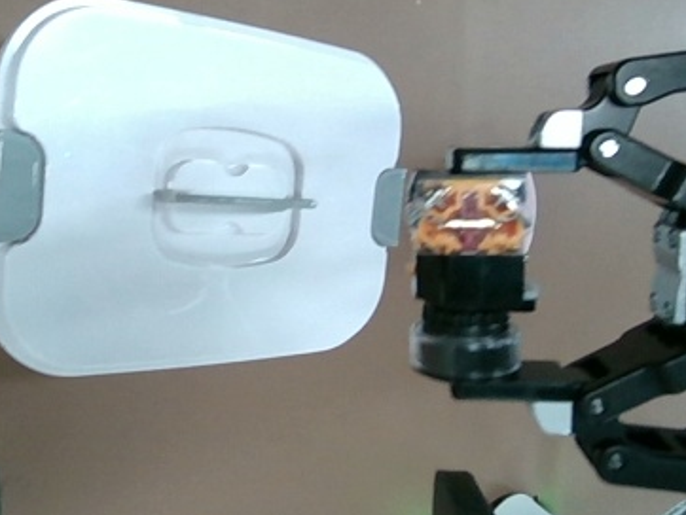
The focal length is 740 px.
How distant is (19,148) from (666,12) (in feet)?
3.525

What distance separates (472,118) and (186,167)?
51.1 cm

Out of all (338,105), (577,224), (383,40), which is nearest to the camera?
(338,105)

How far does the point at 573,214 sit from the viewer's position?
3.554ft

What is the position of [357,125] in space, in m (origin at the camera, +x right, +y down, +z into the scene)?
(0.010, -0.104, 0.580)

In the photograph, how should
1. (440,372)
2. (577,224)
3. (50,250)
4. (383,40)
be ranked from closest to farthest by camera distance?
(440,372) → (50,250) → (383,40) → (577,224)

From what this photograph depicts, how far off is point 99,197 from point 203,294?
10.4 cm

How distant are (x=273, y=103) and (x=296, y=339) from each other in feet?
0.600

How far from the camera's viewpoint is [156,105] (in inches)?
18.11

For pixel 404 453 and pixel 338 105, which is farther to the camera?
pixel 404 453

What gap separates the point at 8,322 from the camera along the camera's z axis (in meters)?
0.417

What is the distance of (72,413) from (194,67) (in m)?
0.328

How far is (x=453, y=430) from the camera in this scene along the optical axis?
0.981m

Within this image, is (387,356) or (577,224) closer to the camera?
(387,356)

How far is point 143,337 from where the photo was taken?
18.89 inches

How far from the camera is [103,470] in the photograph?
25.42 inches

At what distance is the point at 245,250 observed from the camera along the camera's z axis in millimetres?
525

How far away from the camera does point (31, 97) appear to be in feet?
1.328

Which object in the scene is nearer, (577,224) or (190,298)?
(190,298)

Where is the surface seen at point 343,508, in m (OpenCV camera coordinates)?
(-0.001, 0.291, 0.865)

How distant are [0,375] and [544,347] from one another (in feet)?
2.507

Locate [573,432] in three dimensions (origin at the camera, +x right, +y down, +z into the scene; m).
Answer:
(0.075, 0.058, 0.254)

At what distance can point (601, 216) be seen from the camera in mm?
1135
